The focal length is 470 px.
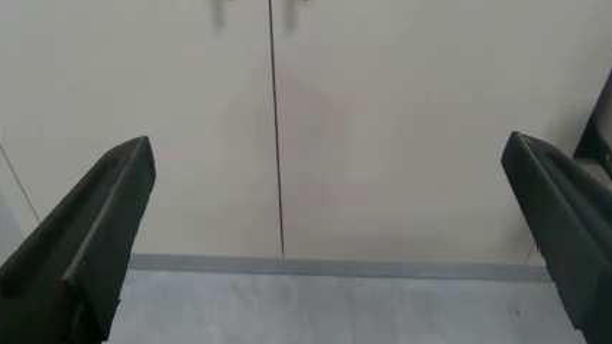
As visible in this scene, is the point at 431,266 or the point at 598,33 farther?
the point at 431,266

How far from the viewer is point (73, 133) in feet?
2.15

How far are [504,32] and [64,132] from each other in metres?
0.59

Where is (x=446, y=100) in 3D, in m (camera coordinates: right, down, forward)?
(0.181, -0.093, 0.614)

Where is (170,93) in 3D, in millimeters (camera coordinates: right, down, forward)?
(-177, -103, 612)

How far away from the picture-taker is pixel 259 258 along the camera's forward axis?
84.6 cm

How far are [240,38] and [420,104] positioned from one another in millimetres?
245

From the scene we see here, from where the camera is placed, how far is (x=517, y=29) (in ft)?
1.80

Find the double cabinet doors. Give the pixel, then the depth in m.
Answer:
(269, 65), 0.587 m

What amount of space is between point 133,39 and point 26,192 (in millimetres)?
345

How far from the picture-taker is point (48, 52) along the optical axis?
57.2 centimetres

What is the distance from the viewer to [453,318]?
865 mm

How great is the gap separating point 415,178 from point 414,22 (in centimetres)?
24.6

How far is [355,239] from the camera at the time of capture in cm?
80.2

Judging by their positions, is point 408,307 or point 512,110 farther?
point 408,307

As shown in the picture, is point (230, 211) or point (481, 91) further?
point (230, 211)

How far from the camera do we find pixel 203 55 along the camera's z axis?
0.58 m

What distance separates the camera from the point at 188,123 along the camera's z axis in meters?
0.65

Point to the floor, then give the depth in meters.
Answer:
(313, 340), 0.833 meters
